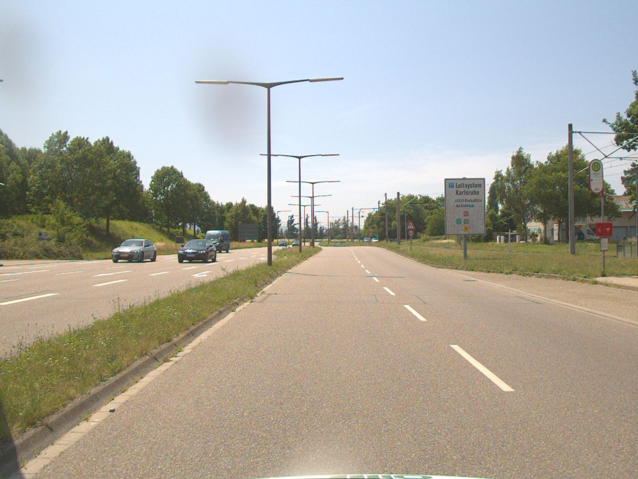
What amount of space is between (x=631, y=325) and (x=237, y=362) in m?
8.05

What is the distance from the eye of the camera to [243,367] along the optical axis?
7804 millimetres

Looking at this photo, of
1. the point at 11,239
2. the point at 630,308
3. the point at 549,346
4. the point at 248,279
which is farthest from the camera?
the point at 11,239

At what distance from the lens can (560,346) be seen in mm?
9584

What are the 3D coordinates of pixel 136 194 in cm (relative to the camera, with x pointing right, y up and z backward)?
(-2123, 500, -7588)

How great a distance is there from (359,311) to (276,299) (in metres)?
3.46

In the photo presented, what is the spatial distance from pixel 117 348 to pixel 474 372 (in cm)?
428

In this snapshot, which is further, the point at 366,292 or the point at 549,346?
the point at 366,292

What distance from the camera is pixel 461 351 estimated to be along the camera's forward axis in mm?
8998

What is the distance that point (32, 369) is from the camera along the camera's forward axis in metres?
6.50

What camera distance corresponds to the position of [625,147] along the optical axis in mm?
45690

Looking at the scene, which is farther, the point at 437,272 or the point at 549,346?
the point at 437,272

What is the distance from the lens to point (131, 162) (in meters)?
77.9

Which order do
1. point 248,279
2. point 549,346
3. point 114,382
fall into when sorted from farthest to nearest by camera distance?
point 248,279, point 549,346, point 114,382

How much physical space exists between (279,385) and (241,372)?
78 centimetres

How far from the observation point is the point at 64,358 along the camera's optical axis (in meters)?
7.21

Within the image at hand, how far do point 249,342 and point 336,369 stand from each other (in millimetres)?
2301

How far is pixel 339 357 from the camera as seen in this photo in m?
8.55

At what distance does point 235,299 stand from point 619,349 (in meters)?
8.85

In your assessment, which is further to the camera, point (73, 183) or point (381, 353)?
point (73, 183)

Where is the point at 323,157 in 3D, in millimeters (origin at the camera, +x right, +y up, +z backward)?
(451, 7261, -59655)

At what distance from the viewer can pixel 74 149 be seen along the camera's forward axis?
65.4 meters

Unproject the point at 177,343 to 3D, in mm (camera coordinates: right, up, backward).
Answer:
(-1938, -1361, -8926)
